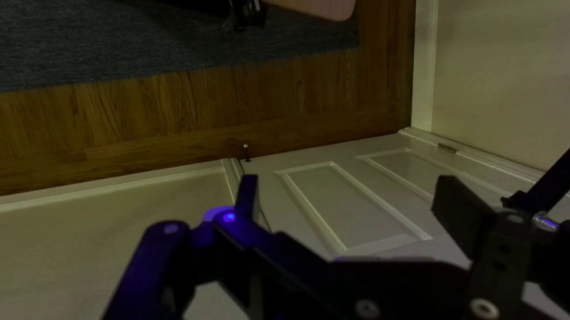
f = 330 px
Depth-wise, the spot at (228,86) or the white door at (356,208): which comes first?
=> The white door at (356,208).
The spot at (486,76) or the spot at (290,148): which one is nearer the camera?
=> The spot at (486,76).
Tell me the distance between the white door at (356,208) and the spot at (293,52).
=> 0.72 meters.
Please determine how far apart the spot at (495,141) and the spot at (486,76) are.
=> 0.24 meters.
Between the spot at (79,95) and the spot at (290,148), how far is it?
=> 0.84 meters.
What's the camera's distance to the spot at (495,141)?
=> 1.19 meters.
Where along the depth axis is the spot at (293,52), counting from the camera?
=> 1.34 meters.
